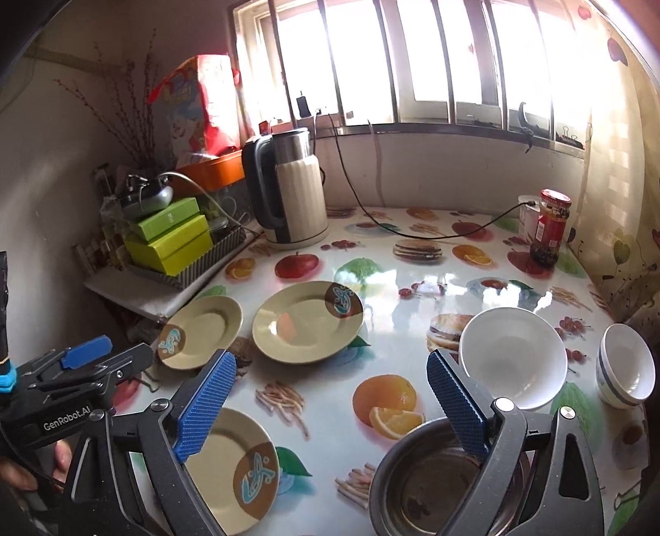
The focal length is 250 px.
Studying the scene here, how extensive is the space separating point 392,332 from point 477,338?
0.118 meters

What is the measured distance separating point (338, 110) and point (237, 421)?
0.682 meters

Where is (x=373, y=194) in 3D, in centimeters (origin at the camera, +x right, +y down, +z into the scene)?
(11.8, -22.7, 64.1)

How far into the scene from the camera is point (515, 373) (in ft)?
0.596

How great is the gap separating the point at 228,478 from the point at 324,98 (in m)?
0.778

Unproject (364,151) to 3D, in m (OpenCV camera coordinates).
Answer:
(0.088, -0.327, 0.584)

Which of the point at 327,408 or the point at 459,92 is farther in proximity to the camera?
the point at 459,92

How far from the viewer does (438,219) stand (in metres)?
0.548

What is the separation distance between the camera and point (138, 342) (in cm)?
74.0

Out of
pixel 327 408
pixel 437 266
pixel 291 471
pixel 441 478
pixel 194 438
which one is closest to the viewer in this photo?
pixel 194 438

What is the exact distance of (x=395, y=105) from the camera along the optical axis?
49.4 cm

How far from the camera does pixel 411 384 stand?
240 millimetres

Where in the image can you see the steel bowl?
[437, 487]

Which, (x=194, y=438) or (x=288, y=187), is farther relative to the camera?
(x=288, y=187)

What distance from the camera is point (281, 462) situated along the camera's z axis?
18.9 cm

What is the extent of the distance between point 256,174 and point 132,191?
357mm

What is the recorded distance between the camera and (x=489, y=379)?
0.192 m

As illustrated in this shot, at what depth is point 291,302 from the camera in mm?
363
